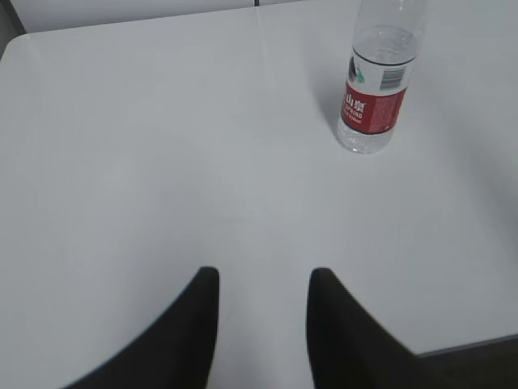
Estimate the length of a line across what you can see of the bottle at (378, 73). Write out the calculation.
True size ≈ 5.2 cm
Opposite edges: (348, 68), (409, 79)
Apparent size = sqrt((409 - 348)^2 + (79 - 68)^2) = 62 px
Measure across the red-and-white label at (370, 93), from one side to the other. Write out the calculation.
True size ≈ 5.1 cm
Opposite edges: (345, 90), (402, 99)
Apparent size = sqrt((402 - 345)^2 + (99 - 90)^2) = 58 px
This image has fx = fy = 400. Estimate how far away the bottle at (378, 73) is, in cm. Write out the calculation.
Depth = focal length * true size / apparent size = 400 * 5.2 / 62 = 33.5 cm
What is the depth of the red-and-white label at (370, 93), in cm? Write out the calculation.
Depth = focal length * true size / apparent size = 400 * 5.1 / 58 = 35.2 cm
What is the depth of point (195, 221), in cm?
34.6
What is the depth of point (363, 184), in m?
0.365
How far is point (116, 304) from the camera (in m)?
0.300
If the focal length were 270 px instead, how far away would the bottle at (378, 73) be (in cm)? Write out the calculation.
Depth = focal length * true size / apparent size = 270 * 5.2 / 62 = 22.6 cm
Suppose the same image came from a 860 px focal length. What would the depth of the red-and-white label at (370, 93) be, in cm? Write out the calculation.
Depth = focal length * true size / apparent size = 860 * 5.1 / 58 = 75.6 cm
